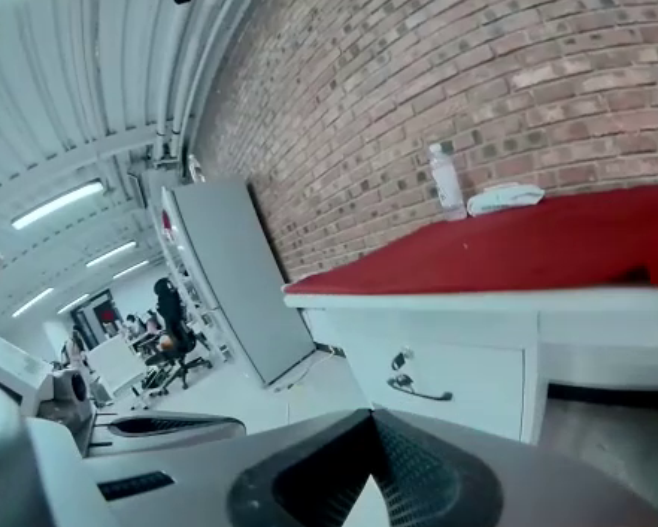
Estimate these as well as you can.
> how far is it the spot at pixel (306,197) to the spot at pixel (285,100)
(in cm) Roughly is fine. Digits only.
55
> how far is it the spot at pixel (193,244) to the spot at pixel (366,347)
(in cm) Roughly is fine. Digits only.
141
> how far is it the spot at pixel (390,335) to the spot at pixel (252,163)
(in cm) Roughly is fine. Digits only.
165
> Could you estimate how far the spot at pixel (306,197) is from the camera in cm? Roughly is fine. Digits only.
126
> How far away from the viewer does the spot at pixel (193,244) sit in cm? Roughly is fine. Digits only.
137
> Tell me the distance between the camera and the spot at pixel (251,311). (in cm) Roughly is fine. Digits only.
153
